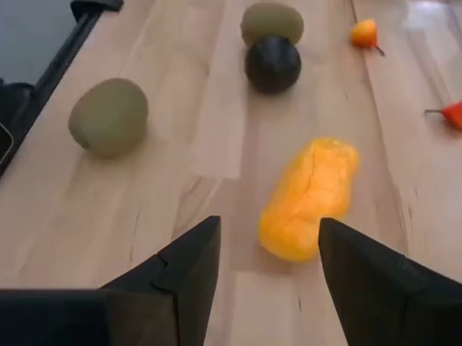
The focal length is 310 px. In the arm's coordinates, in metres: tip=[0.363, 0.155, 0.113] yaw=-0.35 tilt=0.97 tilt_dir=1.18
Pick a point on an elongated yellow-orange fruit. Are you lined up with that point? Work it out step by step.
Elongated yellow-orange fruit: at (312, 196)
Where the gripper would land if lowered straight down: (251, 308)
Offset right in the image ≈ 0.036 m
Offset up in the image ≈ 0.059 m
Image right, in the arm's axes = (cos(yaw), sin(yaw)) = (cos(-0.35), sin(-0.35)) = (0.939, -0.343)
Image up, in the arm's axes = (-sin(yaw), cos(yaw)) = (0.343, 0.939)
Move = offset right · image right + offset up · image up = 0.036 · (0.939, -0.343) + 0.059 · (0.343, 0.939) = (0.054, 0.043) m
Goal = tip + move = (0.363, 0.155) + (0.054, 0.043) = (0.417, 0.198) m
Distance to move = √(0.054² + 0.043²) = 0.069 m
Lined up (within 0.02 m)? 0.069 ≥ 0.02, so no
